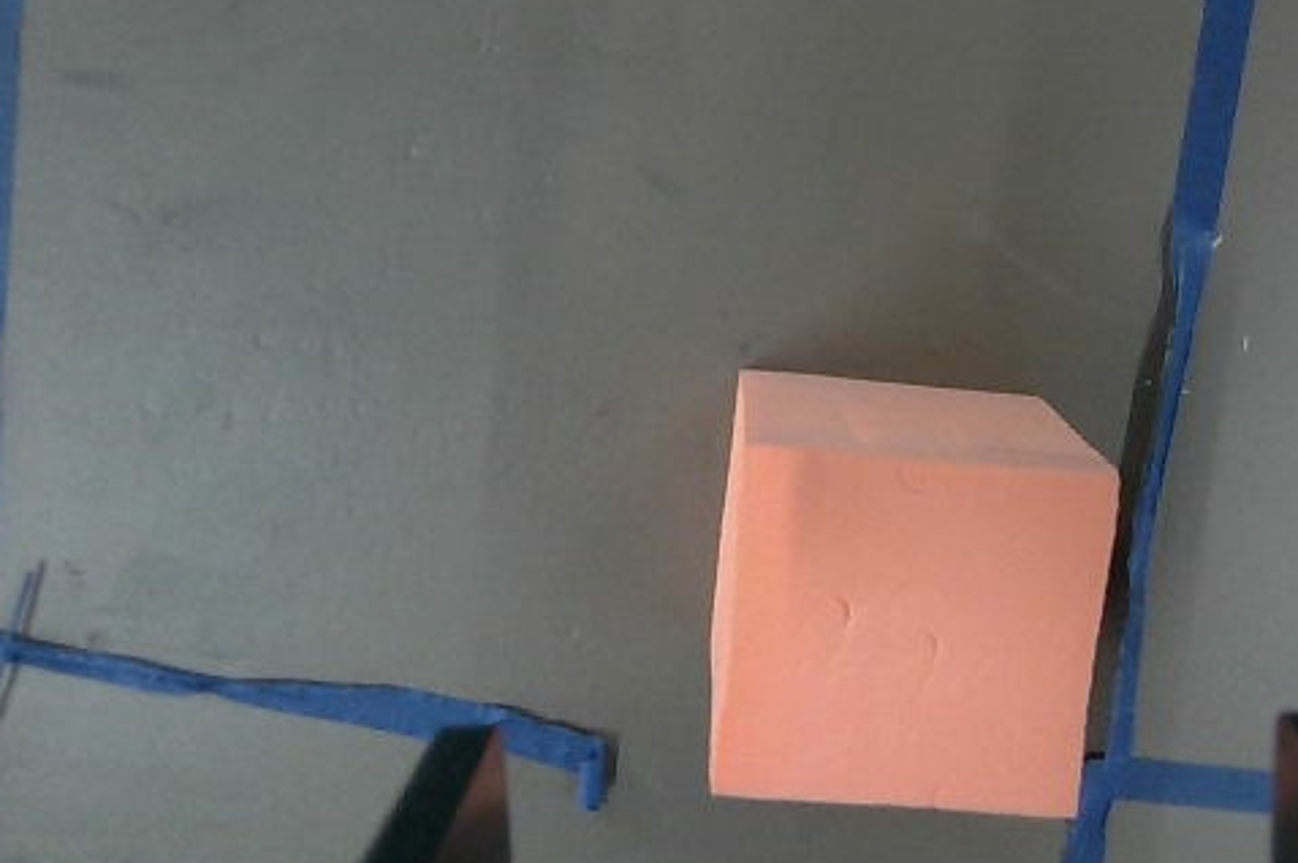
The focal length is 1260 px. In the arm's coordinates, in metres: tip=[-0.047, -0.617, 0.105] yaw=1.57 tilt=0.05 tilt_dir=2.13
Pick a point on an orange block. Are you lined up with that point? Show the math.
Orange block: at (919, 535)
Where the gripper would land: (853, 641)
Offset right in the image ≈ 0.011 m
Offset up in the image ≈ 0.016 m
Image right, in the arm's axes = (cos(yaw), sin(yaw)) = (cos(1.57), sin(1.57)) = (0.001, 1.000)
Image up, in the arm's axes = (-sin(yaw), cos(yaw)) = (-1.000, 0.001)
Move = offset right * image right + offset up * image up = 0.011 * (0.001, 1.000) + 0.016 * (-1.000, 0.001) = (-0.016, 0.011) m
Target = tip + move = (-0.047, -0.617) + (-0.016, 0.011) = (-0.063, -0.606) m
Distance to move = sqrt((-0.016)^2 + 0.011^2) = 0.019 m
Lined up (within 0.02 m)? 0.019 < 0.02, so yes
